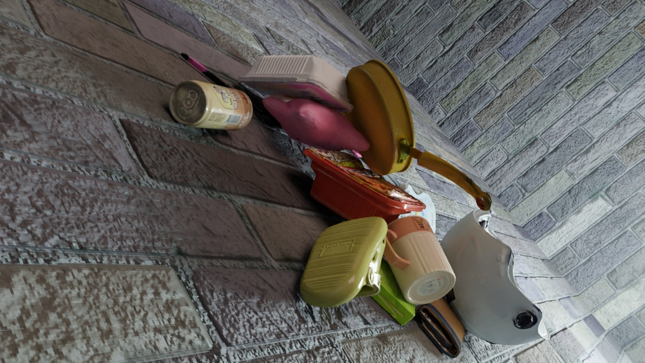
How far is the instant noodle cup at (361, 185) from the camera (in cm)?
90.3
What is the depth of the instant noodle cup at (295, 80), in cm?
98.5
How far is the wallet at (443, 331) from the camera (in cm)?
90.6
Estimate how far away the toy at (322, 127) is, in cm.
98.5
